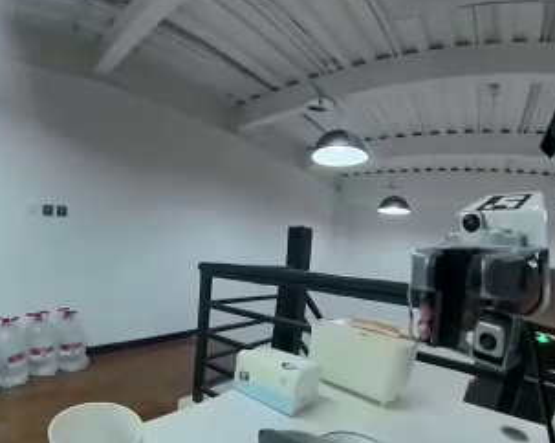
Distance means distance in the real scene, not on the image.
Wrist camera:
| straight-line distance point (136,270) to point (259,299) | 1.3 metres |
| point (180,226) depth estimate | 2.9 metres |
| farther from camera (point (136,270) vs point (341,187)) | Point (341,187) |
